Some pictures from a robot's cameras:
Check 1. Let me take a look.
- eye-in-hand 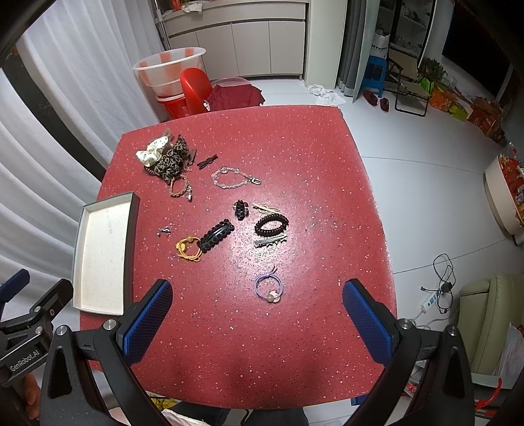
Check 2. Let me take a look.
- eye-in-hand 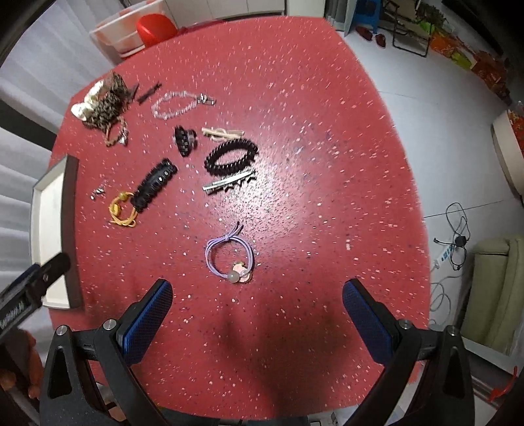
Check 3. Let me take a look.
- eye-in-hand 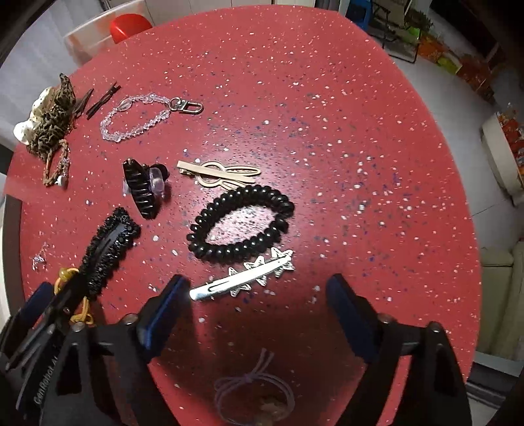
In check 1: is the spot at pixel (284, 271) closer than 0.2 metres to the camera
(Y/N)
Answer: N
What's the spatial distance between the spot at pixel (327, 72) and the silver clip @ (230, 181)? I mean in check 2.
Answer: roughly 0.248 metres
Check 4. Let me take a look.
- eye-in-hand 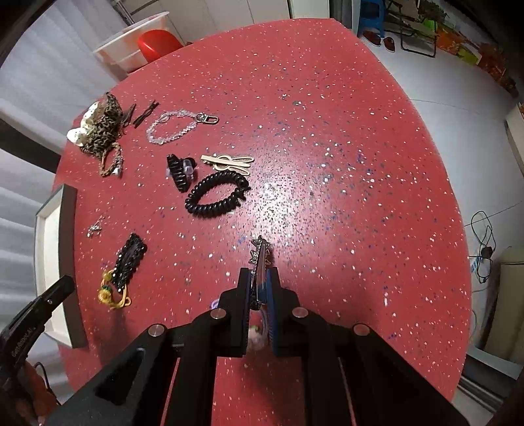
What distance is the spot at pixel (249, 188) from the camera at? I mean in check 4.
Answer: roughly 0.195 metres
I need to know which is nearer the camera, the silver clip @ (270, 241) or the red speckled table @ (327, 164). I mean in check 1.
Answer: the silver clip
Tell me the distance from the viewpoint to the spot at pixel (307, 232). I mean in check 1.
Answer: roughly 0.392 metres
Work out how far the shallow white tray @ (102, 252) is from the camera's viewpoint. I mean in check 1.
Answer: roughly 0.403 metres
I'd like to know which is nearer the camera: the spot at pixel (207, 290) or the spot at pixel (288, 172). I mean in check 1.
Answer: the spot at pixel (207, 290)
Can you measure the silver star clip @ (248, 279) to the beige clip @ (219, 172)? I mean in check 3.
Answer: roughly 0.071 metres
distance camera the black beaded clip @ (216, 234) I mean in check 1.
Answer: roughly 0.395 metres
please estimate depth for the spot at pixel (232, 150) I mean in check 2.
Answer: roughly 0.242 metres
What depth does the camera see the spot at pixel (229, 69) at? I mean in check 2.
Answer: roughly 0.263 metres
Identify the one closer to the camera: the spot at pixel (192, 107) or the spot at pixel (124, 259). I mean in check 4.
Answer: the spot at pixel (124, 259)
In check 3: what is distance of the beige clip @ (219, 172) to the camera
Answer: roughly 0.130 metres
